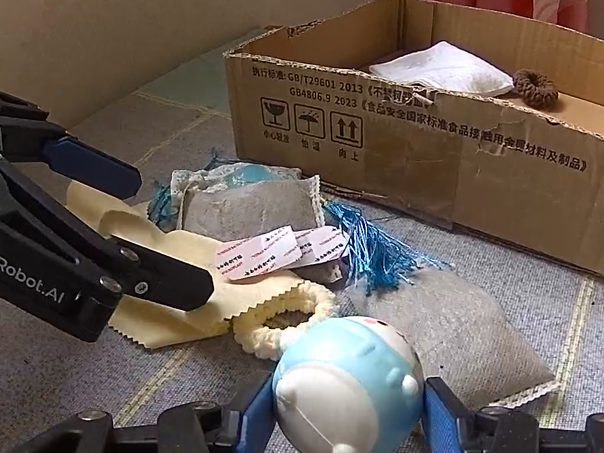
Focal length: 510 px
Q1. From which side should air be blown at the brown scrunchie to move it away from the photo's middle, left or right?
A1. left

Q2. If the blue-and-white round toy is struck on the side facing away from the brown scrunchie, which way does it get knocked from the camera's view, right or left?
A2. right

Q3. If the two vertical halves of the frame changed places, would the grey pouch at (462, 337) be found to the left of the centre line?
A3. yes

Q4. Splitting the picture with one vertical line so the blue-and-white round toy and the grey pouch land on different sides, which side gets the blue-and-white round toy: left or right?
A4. left

